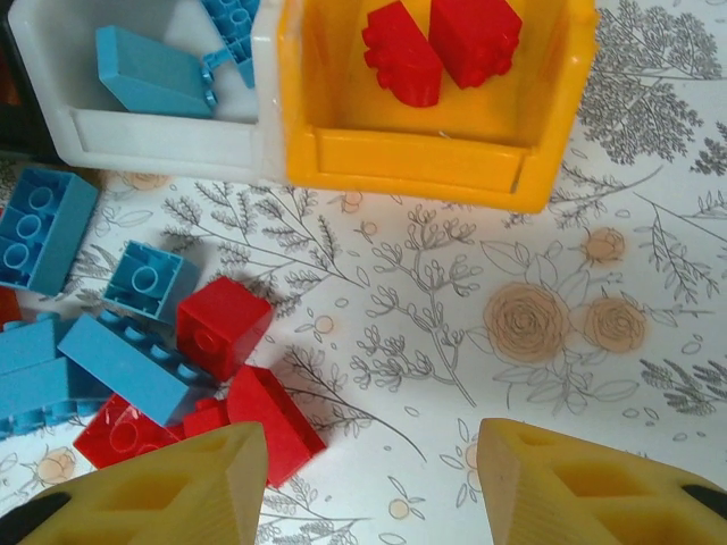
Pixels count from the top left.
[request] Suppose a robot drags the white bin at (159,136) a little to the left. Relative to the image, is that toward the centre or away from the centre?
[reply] Away from the centre
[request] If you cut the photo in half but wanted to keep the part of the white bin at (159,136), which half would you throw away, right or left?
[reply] Right
